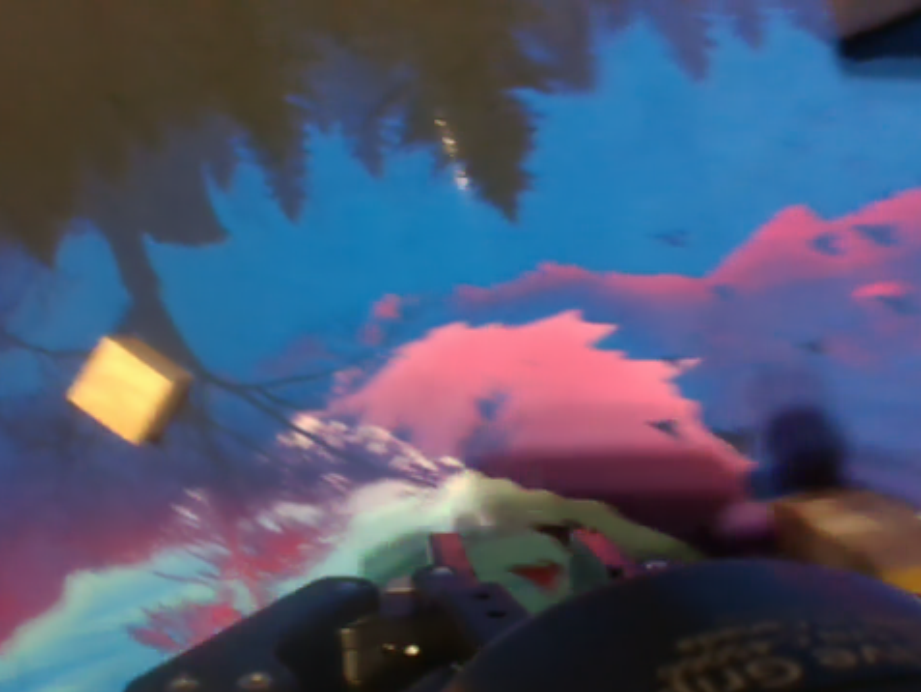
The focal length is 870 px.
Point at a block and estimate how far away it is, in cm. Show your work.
Location: (132, 385)
Opposite edges: (105, 427), (155, 351)
Span in the image = √((155 − 105)² + (427 − 351)²) = 91 px
Actual span ≈ 3.6 cm
Depth = focal length × actual span / span in the image = 870 × 3.6 / 91 = 34.4 cm
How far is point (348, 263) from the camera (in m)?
0.359
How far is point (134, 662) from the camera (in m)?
0.379
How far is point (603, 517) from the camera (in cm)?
35.3
